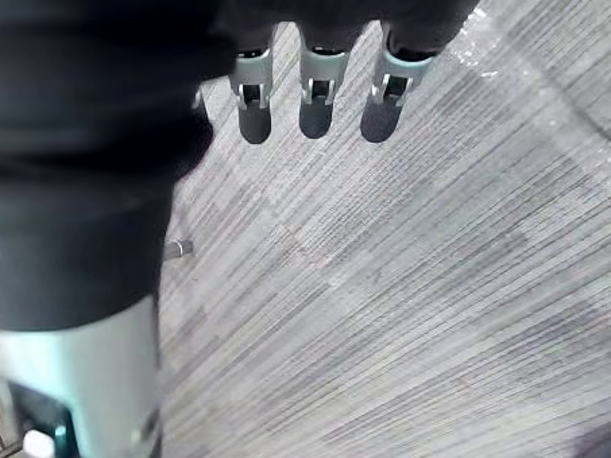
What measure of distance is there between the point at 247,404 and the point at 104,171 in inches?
38.06

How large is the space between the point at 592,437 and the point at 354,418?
346 mm

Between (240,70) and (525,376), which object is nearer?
(240,70)

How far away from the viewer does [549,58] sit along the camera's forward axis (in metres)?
0.514

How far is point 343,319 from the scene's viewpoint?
73.4 cm

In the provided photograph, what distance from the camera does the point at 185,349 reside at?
3.317ft

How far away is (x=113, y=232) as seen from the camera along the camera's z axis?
0.052 meters

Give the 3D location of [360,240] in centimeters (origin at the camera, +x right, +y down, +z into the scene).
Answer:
(8.9, 1.9, 68.4)

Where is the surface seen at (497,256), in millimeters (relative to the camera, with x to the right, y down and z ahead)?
(253, 37, 584)

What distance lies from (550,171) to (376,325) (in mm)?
334

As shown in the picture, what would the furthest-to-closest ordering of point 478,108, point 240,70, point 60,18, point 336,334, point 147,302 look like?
1. point 336,334
2. point 478,108
3. point 240,70
4. point 147,302
5. point 60,18

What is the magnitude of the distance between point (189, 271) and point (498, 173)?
0.663 m

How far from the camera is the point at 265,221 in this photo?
78.3 centimetres

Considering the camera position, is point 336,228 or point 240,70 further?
point 336,228

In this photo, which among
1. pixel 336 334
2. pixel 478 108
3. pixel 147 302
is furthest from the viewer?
pixel 336 334

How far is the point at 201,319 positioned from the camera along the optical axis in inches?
37.44

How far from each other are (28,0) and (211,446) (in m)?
1.172

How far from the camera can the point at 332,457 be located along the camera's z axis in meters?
0.813

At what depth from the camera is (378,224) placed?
2.171 feet

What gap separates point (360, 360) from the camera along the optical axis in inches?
28.79

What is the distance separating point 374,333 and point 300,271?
0.166 meters

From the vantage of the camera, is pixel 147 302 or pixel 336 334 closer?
pixel 147 302

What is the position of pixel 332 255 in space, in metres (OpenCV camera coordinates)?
(0.046, 0.046, 0.720)
